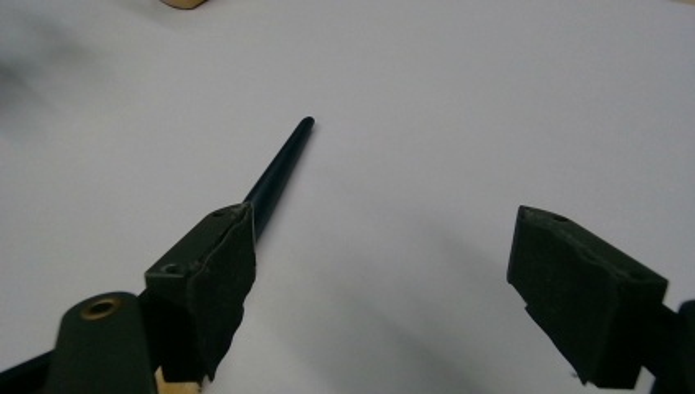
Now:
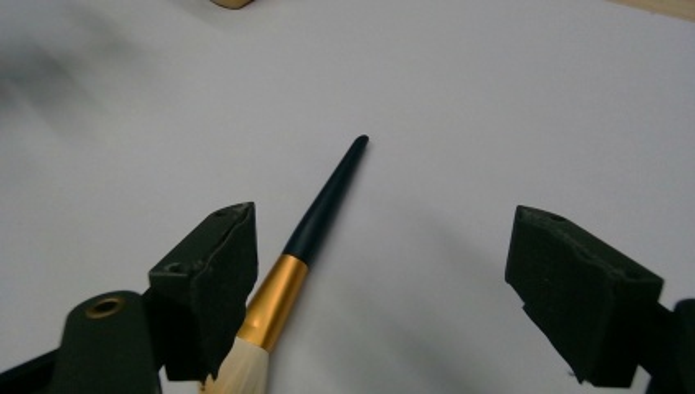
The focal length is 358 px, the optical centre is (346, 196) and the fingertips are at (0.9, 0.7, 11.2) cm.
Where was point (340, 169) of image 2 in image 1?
[282, 153]
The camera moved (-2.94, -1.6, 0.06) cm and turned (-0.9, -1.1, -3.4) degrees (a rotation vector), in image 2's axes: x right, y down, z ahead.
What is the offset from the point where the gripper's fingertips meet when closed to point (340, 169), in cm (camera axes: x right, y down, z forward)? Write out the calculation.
In image 1: (282, 153)
Lens distortion: small
Without the rotation = (282, 153) rotated by (0.9, 1.1, 3.4) degrees = (292, 144)
Parallax in x = 292 − 340 = -48 px
Pixels from centre = 292 − 346 = -54 px
Depth = (focal length × move right − pixels from centre × move ahead) / parallax = (358 × (-2.94) − (-54) × 0.06) / (-48) = (-1052.52 − (-3.24)) / (-48) = -1049.28 / (-48) = 21.9 cm
Right of the camera = (x − centre x) × depth / focal length = (340 − 346) × 21.9 / 358 = -0.4 cm
Down from the camera = (y − centre y) × depth / focal length = (169 − 196) × 21.9 / 358 = -1.7 cm
From the fingertips = (right, down, depth) − fingertips = (-0.4, -1.7, 21.9) − (0.9, 0.7, 11.2) = (-1.3, -2.4, 10.7) cm
Between the fingers? no
